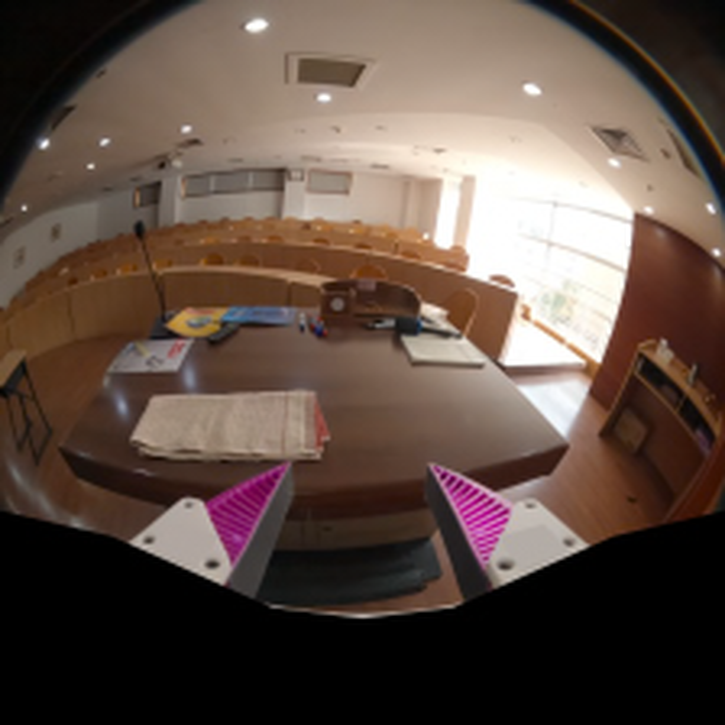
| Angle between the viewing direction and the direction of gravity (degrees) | 62 |
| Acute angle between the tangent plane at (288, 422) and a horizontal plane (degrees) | 2 |
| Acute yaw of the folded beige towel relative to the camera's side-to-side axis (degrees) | 14 |
